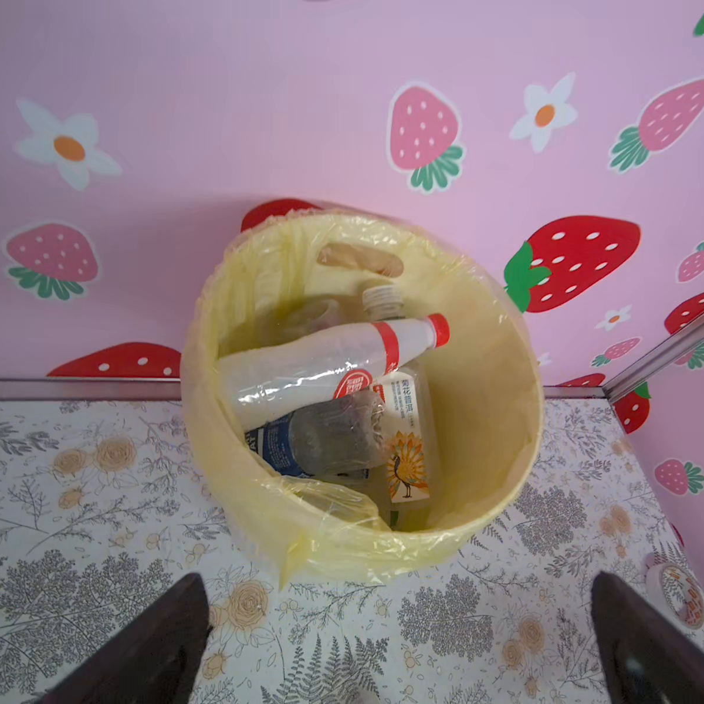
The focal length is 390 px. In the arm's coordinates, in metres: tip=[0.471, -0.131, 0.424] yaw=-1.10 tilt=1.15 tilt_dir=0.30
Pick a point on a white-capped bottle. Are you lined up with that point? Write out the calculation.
White-capped bottle: at (382, 300)
Going straight down, the gripper lands at: (257, 676)
Gap right in the image ≈ 0.043 m
Gap up in the image ≈ 0.276 m
Image right, in the arm's axes = (cos(yaw), sin(yaw)) = (cos(-1.10), sin(-1.10)) = (0.454, -0.891)
Image up, in the arm's axes = (-sin(yaw), cos(yaw)) = (0.891, 0.454)
Move = gap right × image right + gap up × image up = 0.043 × (0.454, -0.891) + 0.276 × (0.891, 0.454) = (0.265, 0.087) m
Target = tip + move = (0.471, -0.131) + (0.265, 0.087) = (0.736, -0.044) m
Distance to move = √(0.265² + 0.087²) = 0.279 m
Lined up (within 0.02 m)? 0.279 ≥ 0.02, so no
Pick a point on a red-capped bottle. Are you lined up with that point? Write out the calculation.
Red-capped bottle: at (326, 365)
Going straight down, the gripper lands at: (257, 676)
Gap right in the image ≈ -0.007 m (measured parallel to the ground, though from here the point appears right of the landing spot)
Gap up in the image ≈ 0.170 m
Image right, in the arm's axes = (cos(yaw), sin(yaw)) = (cos(-1.10), sin(-1.10)) = (0.454, -0.891)
Image up, in the arm's axes = (-sin(yaw), cos(yaw)) = (0.891, 0.454)
Move = gap right × image right + gap up × image up = -0.007 × (0.454, -0.891) + 0.170 × (0.891, 0.454) = (0.148, 0.083) m
Target = tip + move = (0.471, -0.131) + (0.148, 0.083) = (0.619, -0.048) m
Distance to move = √(0.148² + 0.083²) = 0.170 m
Lined up (within 0.02 m)? 0.170 ≥ 0.02, so no
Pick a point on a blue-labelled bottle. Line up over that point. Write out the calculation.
Blue-labelled bottle: at (312, 439)
Going straight down, the gripper lands at: (257, 676)
Gap right in the image ≈ 0.001 m
Gap up in the image ≈ 0.158 m
Image right, in the arm's axes = (cos(yaw), sin(yaw)) = (cos(-1.10), sin(-1.10)) = (0.454, -0.891)
Image up, in the arm's axes = (-sin(yaw), cos(yaw)) = (0.891, 0.454)
Move = gap right × image right + gap up × image up = 0.001 × (0.454, -0.891) + 0.158 × (0.891, 0.454) = (0.141, 0.071) m
Target = tip + move = (0.471, -0.131) + (0.141, 0.071) = (0.612, -0.060) m
Distance to move = √(0.141² + 0.071²) = 0.158 m
Lined up before moving (within 0.02 m)? 0.158 ≥ 0.02, so no
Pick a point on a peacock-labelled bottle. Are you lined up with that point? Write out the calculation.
Peacock-labelled bottle: at (408, 450)
Going straight down, the gripper lands at: (257, 676)
Gap right in the image ≈ 0.088 m
Gap up in the image ≈ 0.153 m
Image right, in the arm's axes = (cos(yaw), sin(yaw)) = (cos(-1.10), sin(-1.10)) = (0.454, -0.891)
Image up, in the arm's axes = (-sin(yaw), cos(yaw)) = (0.891, 0.454)
Move = gap right × image right + gap up × image up = 0.088 × (0.454, -0.891) + 0.153 × (0.891, 0.454) = (0.176, -0.009) m
Target = tip + move = (0.471, -0.131) + (0.176, -0.009) = (0.647, -0.140) m
Distance to move = √(0.176² + (-0.009)²) = 0.176 m
Lined up (within 0.02 m)? 0.176 ≥ 0.02, so no
